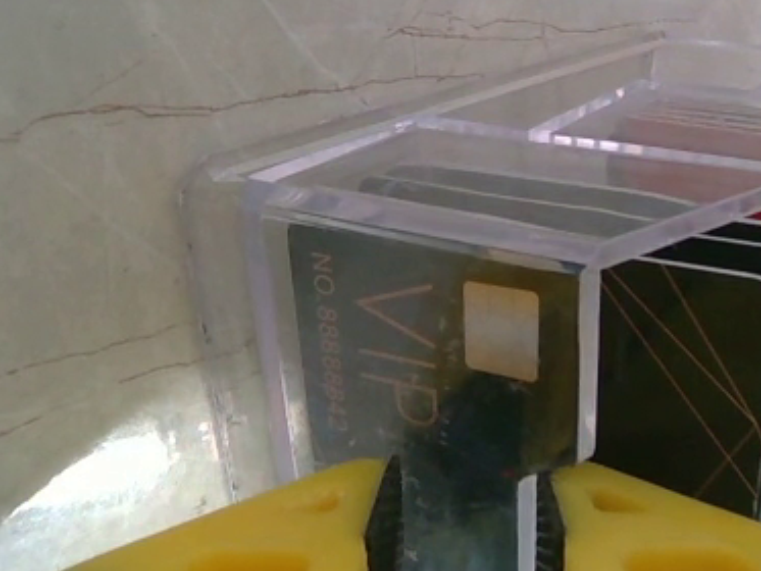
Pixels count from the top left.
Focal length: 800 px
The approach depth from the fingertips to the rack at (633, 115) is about 53 millimeters.
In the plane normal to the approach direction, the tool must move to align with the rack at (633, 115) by 28 millimeters right and 28 millimeters up.
